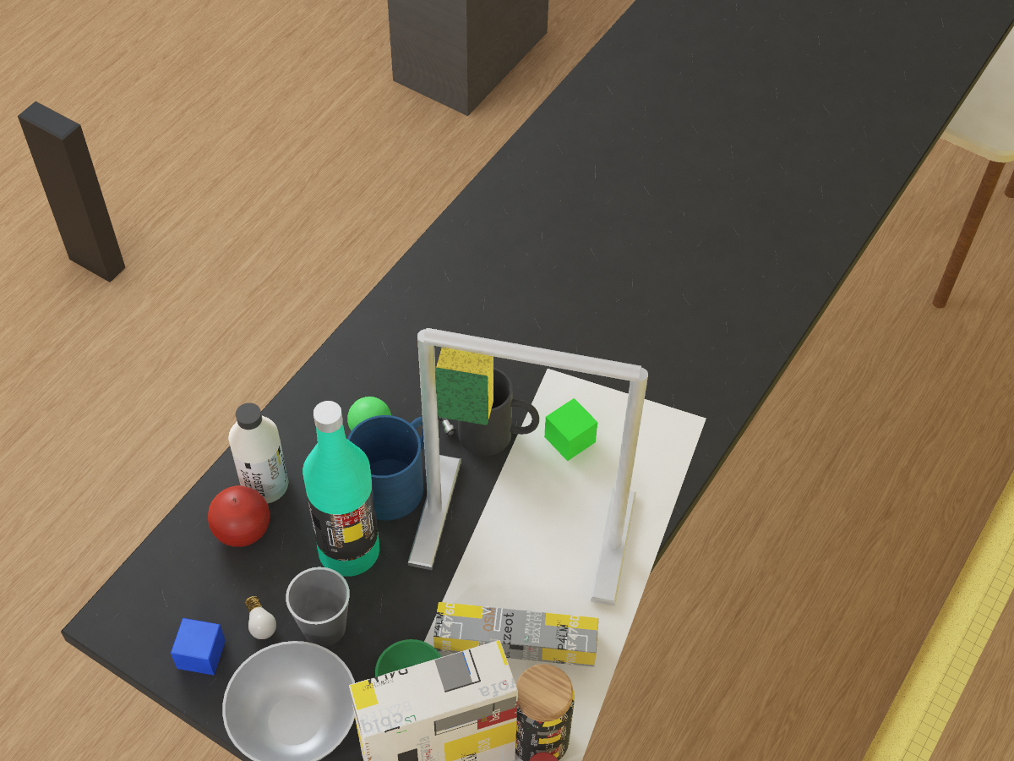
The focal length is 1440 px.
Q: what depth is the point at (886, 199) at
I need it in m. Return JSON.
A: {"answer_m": 2.13}
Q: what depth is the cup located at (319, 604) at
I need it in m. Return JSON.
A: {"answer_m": 1.72}
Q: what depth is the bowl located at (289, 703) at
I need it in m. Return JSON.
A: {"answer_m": 1.66}
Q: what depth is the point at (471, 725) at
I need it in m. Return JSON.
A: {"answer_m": 1.50}
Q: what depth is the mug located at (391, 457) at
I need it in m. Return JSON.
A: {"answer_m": 1.85}
